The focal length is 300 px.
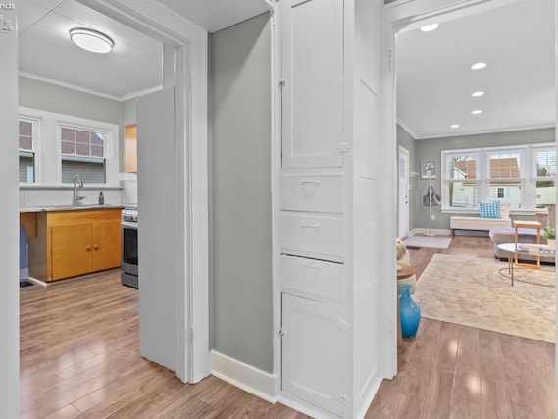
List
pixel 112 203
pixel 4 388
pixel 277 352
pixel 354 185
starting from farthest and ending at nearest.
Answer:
pixel 112 203 > pixel 277 352 > pixel 354 185 > pixel 4 388

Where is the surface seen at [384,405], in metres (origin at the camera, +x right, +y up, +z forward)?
(0.56, -1.04, 1.57)

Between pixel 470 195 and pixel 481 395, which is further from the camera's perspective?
pixel 470 195

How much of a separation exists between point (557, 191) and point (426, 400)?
4.53 ft

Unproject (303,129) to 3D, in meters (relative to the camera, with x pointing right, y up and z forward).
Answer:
(0.13, 0.41, 1.54)

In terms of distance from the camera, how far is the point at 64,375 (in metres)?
1.92

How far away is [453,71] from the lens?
3917 millimetres

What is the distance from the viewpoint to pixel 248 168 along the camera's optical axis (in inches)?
68.9

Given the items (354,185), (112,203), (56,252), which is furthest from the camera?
(112,203)

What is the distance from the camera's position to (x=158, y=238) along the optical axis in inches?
78.1

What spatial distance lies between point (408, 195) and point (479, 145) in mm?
2233

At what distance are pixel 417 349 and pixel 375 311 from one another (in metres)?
0.75

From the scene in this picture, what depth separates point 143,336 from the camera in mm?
2106

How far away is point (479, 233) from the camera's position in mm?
7461

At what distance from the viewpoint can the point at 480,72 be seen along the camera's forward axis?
3.95 meters

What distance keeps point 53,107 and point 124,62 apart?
1.40m

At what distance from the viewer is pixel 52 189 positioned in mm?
4212

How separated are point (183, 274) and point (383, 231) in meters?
1.23

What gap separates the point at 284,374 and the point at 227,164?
1.24 m

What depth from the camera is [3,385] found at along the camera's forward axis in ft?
2.94

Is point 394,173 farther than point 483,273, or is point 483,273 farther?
point 483,273

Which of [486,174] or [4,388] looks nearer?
[4,388]

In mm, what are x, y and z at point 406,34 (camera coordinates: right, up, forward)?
(1299, 1776, 3008)
